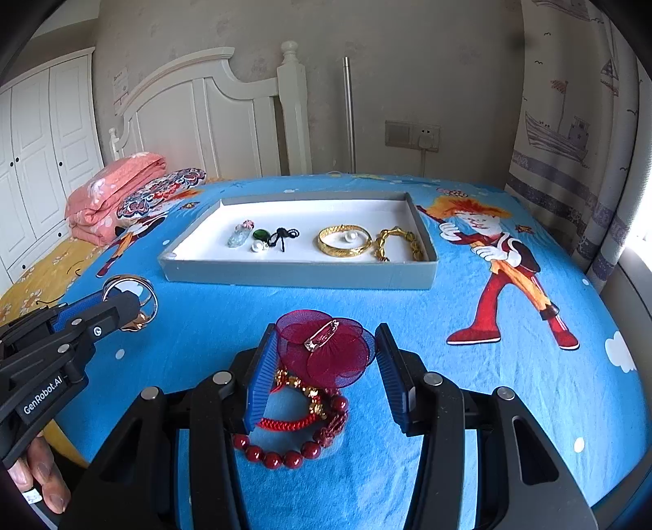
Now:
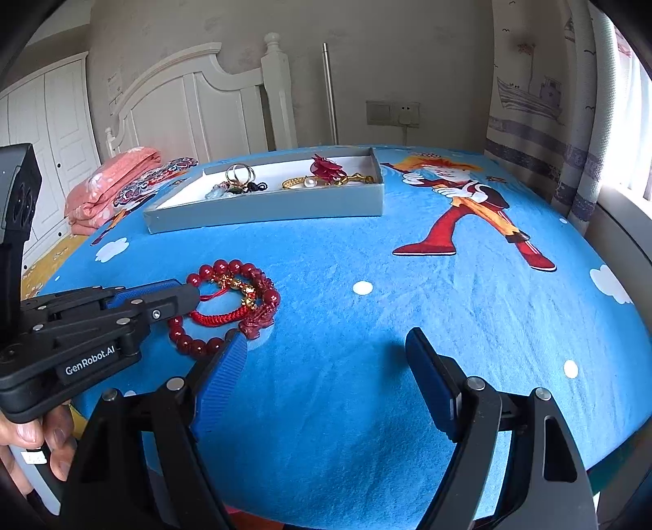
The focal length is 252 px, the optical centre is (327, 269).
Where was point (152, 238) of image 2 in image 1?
[171, 287]
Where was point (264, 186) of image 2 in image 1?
[295, 234]
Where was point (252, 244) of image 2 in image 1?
hidden
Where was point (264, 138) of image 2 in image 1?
[276, 152]
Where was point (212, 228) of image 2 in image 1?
[243, 288]
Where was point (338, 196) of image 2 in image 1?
[389, 271]
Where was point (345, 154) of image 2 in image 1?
[379, 197]
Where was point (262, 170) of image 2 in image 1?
[290, 211]
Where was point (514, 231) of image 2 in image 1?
[547, 304]
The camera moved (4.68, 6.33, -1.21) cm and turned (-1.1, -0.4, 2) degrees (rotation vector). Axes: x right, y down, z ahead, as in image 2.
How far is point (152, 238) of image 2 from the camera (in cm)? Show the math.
Match in image 1: (171, 287)
Lens distortion: too large to triangulate
Depth ≈ 26.6 cm
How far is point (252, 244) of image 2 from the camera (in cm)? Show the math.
Match in image 1: hidden, so can't triangulate
Depth ≈ 21.9 cm
